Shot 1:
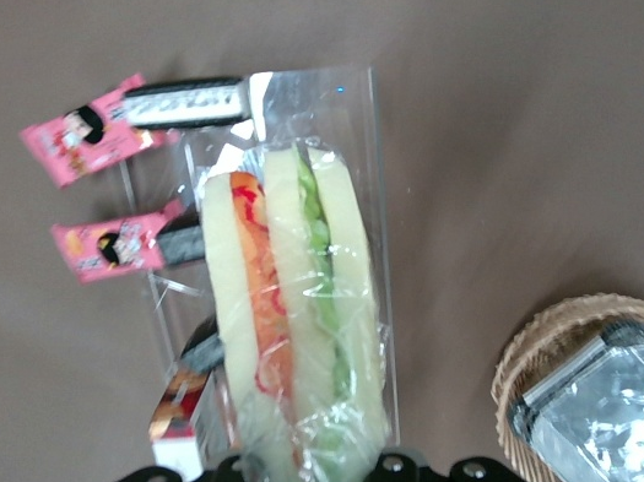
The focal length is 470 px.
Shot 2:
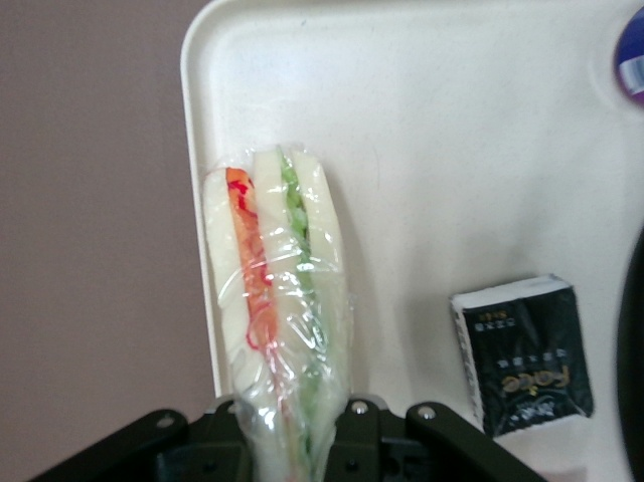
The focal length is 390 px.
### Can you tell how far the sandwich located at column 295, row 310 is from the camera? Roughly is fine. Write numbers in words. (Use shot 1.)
Thirteen centimetres.

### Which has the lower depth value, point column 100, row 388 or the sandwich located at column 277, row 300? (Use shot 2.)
The sandwich located at column 277, row 300.

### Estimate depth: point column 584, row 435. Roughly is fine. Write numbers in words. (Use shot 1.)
Forty-six centimetres.

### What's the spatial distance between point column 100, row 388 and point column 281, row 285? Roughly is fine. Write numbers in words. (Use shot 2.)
Seventeen centimetres.

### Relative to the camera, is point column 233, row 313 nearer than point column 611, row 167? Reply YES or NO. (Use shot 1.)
YES.

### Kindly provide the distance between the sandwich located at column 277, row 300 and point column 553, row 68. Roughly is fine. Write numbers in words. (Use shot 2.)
Seventeen centimetres.

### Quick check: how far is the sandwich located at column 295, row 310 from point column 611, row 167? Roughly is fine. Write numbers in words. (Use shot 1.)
Forty-two centimetres.

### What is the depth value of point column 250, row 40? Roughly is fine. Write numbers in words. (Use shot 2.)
Nineteen centimetres.

